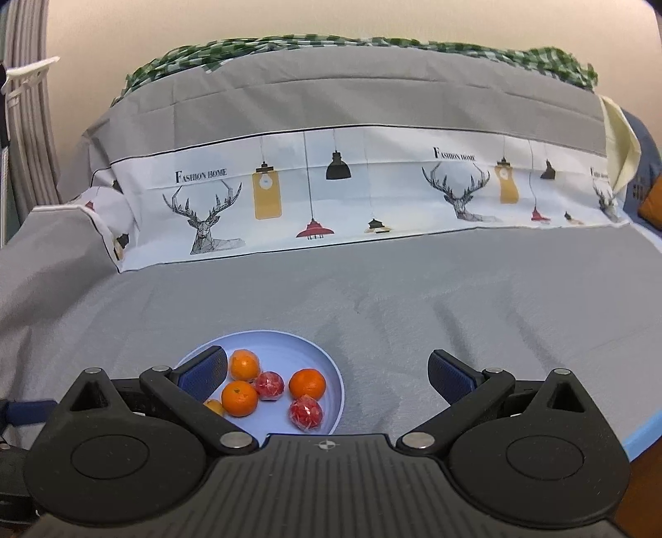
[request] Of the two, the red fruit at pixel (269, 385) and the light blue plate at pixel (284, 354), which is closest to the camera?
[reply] The red fruit
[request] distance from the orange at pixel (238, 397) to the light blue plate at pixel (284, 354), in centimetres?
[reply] Around 9.3 cm
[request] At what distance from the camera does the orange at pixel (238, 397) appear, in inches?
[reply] Around 11.2 in
